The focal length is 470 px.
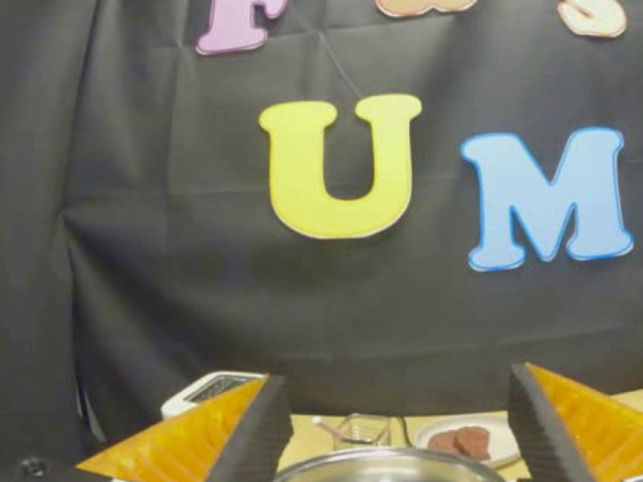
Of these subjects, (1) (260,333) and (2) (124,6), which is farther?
(2) (124,6)

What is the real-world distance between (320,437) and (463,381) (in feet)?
1.107

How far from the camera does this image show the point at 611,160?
2.926 ft

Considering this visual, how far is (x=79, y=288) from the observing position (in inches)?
40.99

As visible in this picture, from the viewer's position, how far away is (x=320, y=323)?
1.002m

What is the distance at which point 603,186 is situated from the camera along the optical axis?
89.5cm

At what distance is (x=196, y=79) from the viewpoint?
3.526 ft

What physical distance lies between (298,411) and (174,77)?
967 mm

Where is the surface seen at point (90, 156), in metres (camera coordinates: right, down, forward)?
(-0.597, -0.221, 1.067)

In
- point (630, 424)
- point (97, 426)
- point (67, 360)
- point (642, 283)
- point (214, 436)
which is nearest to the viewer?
point (630, 424)

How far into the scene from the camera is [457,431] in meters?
0.808

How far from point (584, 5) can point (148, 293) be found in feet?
4.525

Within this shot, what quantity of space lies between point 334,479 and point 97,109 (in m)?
1.080

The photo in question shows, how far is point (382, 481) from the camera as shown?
0.552 m

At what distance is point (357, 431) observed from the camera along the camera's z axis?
0.774 m

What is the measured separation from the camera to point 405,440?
0.848m

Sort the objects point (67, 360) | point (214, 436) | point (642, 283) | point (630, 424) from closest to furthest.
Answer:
point (630, 424), point (214, 436), point (642, 283), point (67, 360)

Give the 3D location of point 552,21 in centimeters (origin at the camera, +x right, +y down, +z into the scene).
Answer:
(56.8, -61.0, 92.5)

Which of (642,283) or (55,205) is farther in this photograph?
(55,205)

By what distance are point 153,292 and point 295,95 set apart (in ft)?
2.069

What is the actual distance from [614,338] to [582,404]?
97.8 centimetres

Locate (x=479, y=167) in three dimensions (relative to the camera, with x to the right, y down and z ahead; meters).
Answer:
(0.341, -0.175, 0.947)

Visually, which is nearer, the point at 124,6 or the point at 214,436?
the point at 214,436
